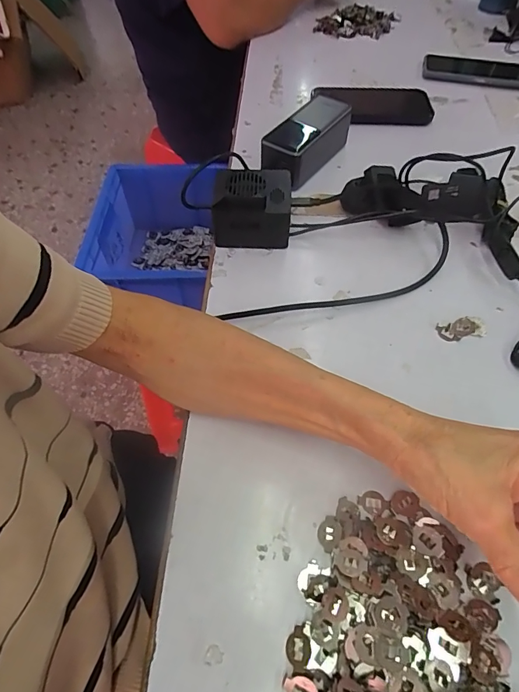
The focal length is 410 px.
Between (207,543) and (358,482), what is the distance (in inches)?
4.30

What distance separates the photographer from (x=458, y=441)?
0.710 ft

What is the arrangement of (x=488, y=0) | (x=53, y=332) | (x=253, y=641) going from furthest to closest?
(x=488, y=0)
(x=53, y=332)
(x=253, y=641)

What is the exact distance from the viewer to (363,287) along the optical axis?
1.276ft

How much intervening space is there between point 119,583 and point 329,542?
8.42 inches

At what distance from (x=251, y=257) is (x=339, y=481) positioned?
9.25 inches

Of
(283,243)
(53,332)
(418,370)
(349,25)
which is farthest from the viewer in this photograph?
(349,25)

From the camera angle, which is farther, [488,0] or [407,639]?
[488,0]

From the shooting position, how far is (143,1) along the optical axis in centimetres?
80.0

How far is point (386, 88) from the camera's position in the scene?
61.8 cm

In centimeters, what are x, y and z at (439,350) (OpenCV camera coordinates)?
(15.5, 0.4, 35.6)

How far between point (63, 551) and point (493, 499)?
0.283 meters

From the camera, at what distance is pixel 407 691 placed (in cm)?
21.1

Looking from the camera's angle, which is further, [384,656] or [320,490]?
[320,490]

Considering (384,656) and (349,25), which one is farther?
(349,25)

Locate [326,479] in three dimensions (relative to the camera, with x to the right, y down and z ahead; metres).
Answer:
(0.046, 0.093, 0.287)

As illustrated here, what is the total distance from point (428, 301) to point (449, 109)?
0.413m

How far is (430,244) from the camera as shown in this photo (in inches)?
16.66

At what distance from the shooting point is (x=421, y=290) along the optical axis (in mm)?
392

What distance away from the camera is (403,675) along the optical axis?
213 mm

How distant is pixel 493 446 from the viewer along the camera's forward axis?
211mm

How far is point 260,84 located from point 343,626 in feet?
2.336

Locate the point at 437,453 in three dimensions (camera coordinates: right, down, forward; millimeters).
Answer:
(92, 56, 215)
